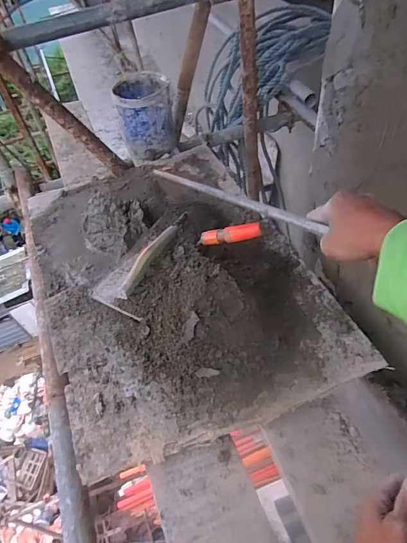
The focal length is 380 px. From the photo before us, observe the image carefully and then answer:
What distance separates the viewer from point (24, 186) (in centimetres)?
121.0

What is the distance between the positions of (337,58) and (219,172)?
0.47 m

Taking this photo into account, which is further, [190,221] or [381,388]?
[190,221]

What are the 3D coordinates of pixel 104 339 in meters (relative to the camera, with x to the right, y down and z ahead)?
(-0.200, 0.139, 0.776)

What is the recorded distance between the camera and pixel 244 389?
693 millimetres

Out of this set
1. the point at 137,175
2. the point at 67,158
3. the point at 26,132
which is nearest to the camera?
the point at 137,175

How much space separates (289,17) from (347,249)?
151.8cm

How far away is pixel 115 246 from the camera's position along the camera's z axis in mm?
925

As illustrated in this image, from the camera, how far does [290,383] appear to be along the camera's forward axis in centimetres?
69.6

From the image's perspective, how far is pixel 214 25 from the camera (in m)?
1.68

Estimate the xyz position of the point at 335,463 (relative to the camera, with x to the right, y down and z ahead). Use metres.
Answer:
(0.214, 0.312, 0.619)

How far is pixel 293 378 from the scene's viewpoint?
701 mm

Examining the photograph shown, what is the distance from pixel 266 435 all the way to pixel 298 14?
156.2cm

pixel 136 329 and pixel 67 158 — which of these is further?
pixel 67 158

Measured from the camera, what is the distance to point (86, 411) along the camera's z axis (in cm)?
69.9

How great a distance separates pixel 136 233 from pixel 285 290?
38.7 cm

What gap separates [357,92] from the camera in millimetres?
651

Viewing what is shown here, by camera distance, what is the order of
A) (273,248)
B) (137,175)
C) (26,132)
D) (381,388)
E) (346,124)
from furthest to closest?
1. (26,132)
2. (137,175)
3. (273,248)
4. (381,388)
5. (346,124)

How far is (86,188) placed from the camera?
1130 millimetres

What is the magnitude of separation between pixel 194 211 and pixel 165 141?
1.197 ft

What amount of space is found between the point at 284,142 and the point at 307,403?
152.8cm

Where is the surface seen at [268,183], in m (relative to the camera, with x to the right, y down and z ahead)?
(0.341, -0.462, 1.999)

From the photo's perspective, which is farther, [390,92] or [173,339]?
[173,339]
